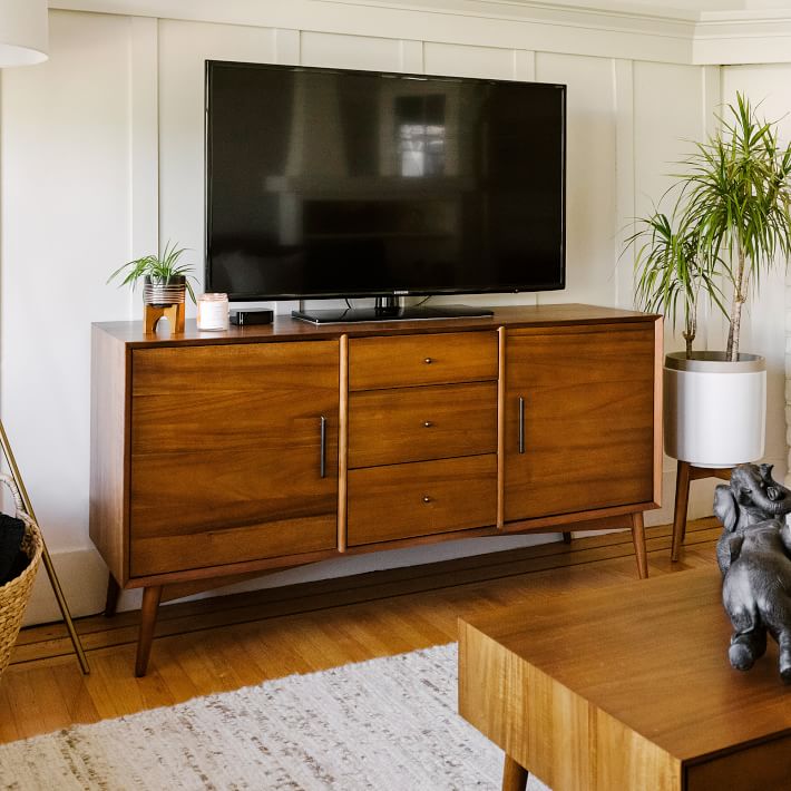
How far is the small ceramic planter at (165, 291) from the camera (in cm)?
259.0
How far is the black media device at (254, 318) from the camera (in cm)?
279.1
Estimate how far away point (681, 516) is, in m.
3.455
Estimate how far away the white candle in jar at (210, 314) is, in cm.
265.2
